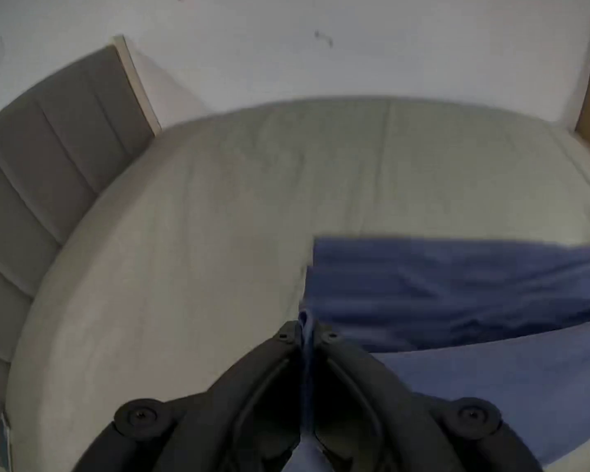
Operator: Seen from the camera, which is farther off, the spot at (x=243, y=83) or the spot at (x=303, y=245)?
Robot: spot at (x=243, y=83)
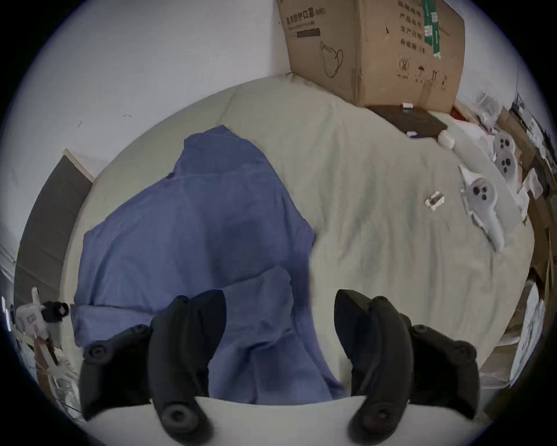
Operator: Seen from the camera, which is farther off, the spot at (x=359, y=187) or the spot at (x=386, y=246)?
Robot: spot at (x=359, y=187)
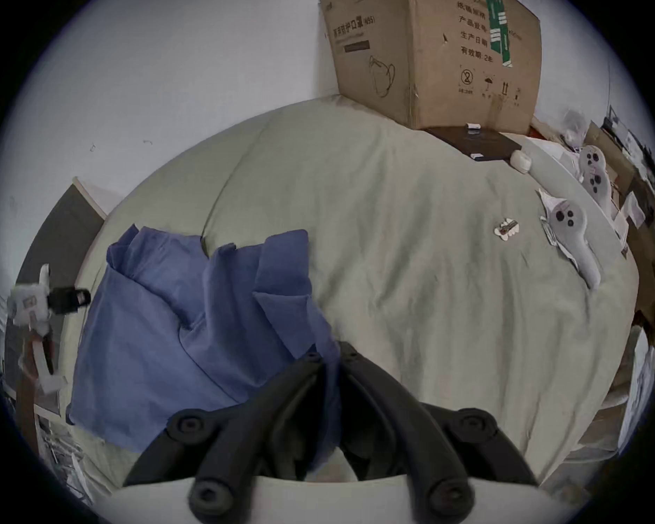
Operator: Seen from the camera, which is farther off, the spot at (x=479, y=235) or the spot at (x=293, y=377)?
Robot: spot at (x=479, y=235)
